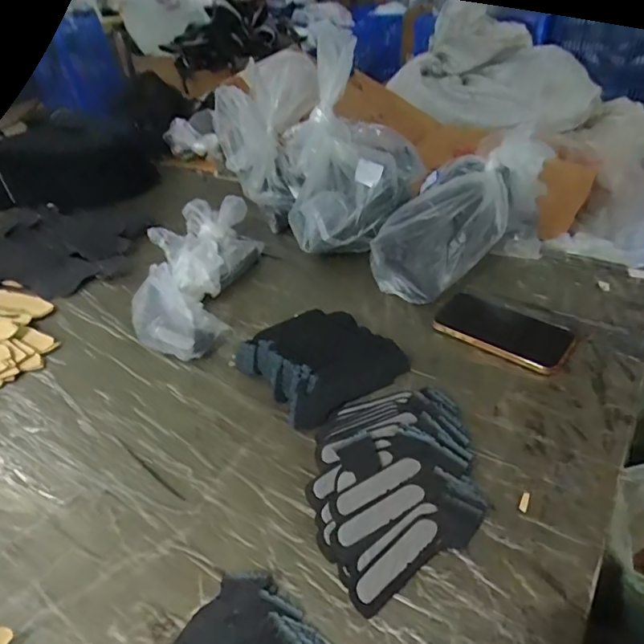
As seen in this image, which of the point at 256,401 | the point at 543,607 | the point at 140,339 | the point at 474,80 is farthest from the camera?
the point at 474,80

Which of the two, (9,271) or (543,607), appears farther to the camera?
(9,271)

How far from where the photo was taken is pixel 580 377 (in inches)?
19.61

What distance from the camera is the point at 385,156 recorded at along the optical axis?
0.653 m

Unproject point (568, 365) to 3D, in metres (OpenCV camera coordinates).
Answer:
(0.260, 0.046, 0.510)

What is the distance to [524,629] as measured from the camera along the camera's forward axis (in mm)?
328

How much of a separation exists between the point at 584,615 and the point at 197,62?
2.592 m

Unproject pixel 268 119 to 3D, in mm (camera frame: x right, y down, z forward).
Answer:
(-76, -288, 687)

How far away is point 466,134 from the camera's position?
86.5cm

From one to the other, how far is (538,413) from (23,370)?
58.4cm

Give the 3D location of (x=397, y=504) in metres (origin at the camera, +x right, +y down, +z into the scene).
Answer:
(0.062, 0.148, 0.392)

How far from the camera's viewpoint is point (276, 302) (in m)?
0.647

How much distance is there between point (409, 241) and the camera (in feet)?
1.848

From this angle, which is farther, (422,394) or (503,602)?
(422,394)

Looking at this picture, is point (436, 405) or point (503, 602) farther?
point (436, 405)

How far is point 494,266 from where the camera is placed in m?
0.658

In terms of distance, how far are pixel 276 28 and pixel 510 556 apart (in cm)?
249.5

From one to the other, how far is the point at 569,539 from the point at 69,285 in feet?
2.309

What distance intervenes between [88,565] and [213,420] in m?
0.167

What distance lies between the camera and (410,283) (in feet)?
1.940

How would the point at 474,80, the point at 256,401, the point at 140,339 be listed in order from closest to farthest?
the point at 256,401, the point at 140,339, the point at 474,80

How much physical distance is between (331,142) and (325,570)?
1.664 ft

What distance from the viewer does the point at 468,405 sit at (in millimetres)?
489
